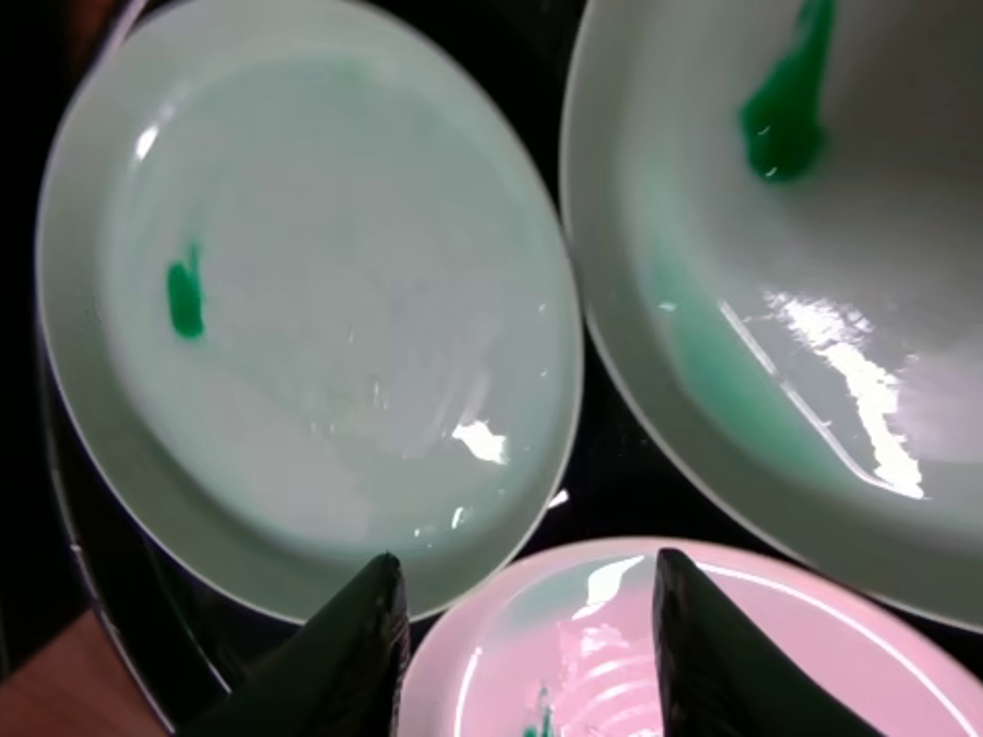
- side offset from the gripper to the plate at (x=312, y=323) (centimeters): left: 6.3
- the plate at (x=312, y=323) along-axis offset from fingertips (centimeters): 12.1
